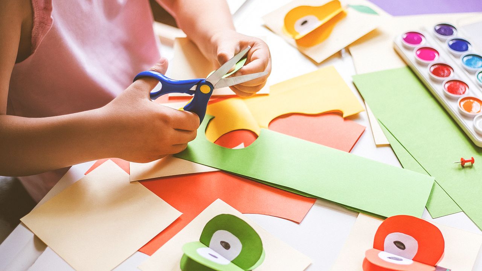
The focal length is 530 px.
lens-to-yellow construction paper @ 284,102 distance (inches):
23
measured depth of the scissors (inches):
21
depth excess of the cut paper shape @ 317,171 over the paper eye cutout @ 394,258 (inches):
3
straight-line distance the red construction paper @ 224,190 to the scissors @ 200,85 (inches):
4
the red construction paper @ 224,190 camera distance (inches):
20
